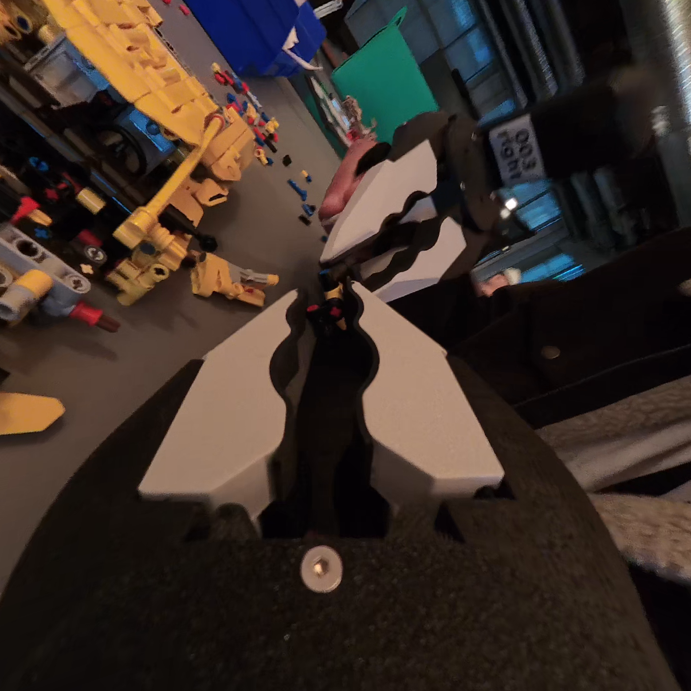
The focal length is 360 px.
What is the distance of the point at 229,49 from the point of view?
388 mm

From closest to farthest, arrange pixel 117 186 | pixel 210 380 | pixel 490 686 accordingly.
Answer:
pixel 490 686, pixel 210 380, pixel 117 186

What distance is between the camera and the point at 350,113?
1.101m

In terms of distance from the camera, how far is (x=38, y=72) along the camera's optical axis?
13.3cm

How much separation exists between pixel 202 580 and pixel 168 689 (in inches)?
0.41

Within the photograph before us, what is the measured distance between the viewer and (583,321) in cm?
30.8

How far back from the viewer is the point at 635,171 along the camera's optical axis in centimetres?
406.6

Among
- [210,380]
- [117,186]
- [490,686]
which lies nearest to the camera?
[490,686]

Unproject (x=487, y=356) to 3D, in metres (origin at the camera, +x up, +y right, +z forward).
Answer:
(-0.007, 0.127, 0.330)

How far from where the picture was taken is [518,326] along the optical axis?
13.10 inches

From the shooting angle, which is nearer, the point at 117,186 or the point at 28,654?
the point at 28,654

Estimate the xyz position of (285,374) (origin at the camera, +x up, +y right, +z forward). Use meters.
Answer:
(-0.007, -0.017, 0.101)

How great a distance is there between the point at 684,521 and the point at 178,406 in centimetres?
23.1

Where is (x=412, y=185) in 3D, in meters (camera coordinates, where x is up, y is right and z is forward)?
(0.085, 0.035, 0.183)

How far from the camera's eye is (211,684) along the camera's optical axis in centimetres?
4.2

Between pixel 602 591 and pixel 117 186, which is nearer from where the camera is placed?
pixel 602 591

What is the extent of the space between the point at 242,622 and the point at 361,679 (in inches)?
0.61

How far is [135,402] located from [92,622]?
0.111 metres

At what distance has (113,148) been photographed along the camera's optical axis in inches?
5.26

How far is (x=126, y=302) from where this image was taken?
0.502ft

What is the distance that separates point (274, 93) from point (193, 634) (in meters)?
0.631

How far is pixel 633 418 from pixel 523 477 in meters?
0.246
